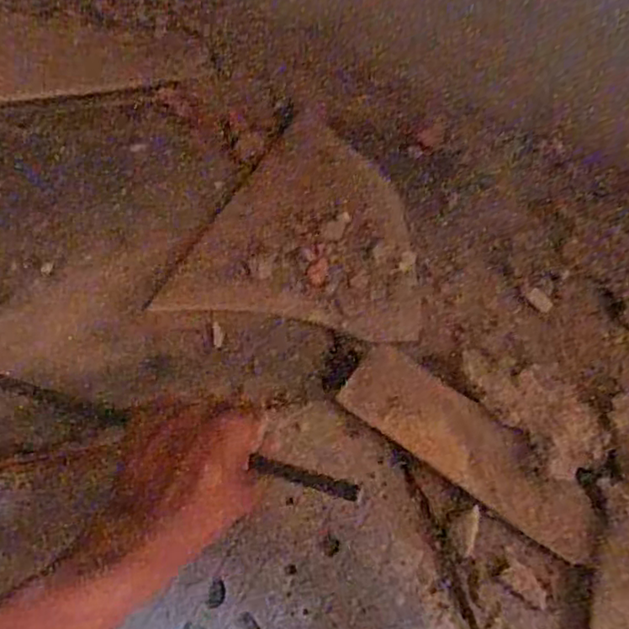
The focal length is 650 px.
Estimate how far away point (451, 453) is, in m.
0.52
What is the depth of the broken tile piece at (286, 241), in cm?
63.8
